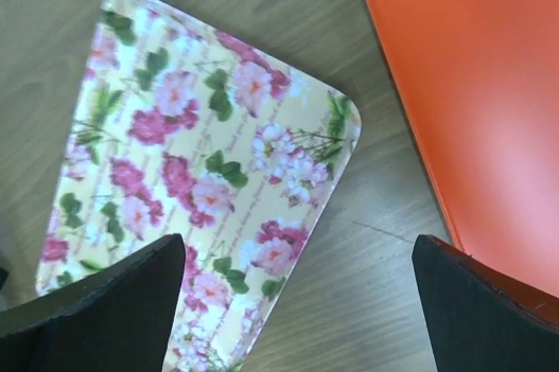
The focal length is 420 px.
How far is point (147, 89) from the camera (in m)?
0.326
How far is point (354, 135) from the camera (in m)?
0.281
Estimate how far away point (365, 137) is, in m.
0.292
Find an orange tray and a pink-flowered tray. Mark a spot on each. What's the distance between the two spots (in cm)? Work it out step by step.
Orange tray: pixel (510, 66), depth ~ 25.5 cm
Pink-flowered tray: pixel (207, 141), depth ~ 32.1 cm
Offset across the image ~ 20.5 cm
Depth offset = 32.1 - 25.5 = 6.6 cm
Total distance = sqrt(offset across the image**2 + depth offset**2) = sqrt(20.5**2 + 6.6**2) = 21.5 cm
